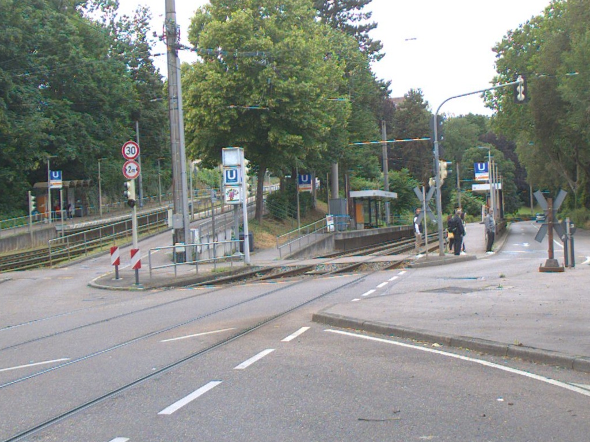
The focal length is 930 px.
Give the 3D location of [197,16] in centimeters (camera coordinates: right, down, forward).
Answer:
(-531, -1067, 5079)

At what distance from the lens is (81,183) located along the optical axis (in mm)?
68984

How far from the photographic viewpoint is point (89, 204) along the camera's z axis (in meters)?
73.2

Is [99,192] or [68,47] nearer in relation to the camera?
[68,47]

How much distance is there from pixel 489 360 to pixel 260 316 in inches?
242

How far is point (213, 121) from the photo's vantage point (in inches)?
1820

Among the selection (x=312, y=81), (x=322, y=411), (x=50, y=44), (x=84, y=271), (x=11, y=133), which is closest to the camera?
(x=322, y=411)

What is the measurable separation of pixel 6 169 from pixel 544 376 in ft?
195

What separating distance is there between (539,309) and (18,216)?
53.8 metres

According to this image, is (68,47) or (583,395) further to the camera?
(68,47)

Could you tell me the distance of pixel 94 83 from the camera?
229ft

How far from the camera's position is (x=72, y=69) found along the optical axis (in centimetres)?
6913

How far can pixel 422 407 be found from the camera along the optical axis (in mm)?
7540

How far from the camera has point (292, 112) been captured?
4658 cm

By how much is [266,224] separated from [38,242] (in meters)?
14.0

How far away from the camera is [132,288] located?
959 inches

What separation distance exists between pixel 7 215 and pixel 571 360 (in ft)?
199

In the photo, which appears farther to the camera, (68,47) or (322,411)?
(68,47)

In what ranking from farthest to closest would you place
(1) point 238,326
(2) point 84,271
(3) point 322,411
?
(2) point 84,271 → (1) point 238,326 → (3) point 322,411

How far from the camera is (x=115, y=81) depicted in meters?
73.9

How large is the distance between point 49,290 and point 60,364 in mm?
14675

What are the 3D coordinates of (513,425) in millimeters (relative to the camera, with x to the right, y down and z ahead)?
(1601, 1429, 6804)

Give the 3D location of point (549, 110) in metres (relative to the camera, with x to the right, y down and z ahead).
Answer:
(17.41, -7.24, 63.17)
